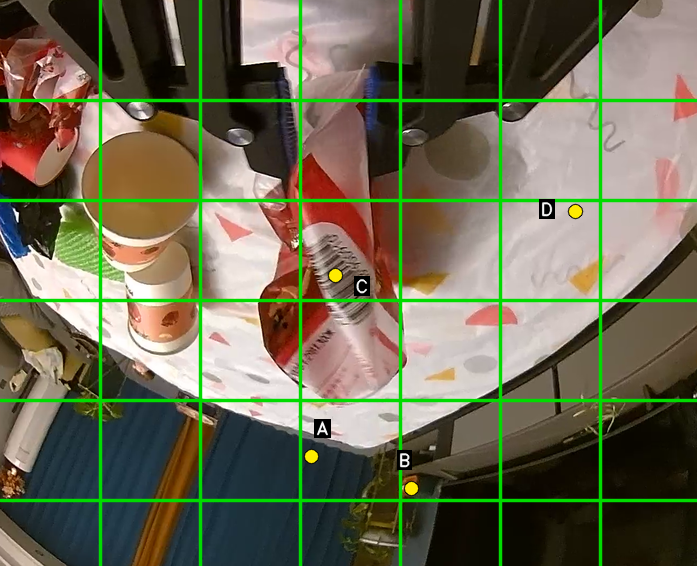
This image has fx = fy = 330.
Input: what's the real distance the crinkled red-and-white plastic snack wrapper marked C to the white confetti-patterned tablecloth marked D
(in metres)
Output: 0.15m
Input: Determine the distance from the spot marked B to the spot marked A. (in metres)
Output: 1.49m
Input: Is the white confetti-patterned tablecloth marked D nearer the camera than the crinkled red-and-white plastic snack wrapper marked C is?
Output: no
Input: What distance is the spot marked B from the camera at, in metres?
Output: 1.66m
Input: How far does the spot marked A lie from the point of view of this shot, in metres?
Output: 2.87m
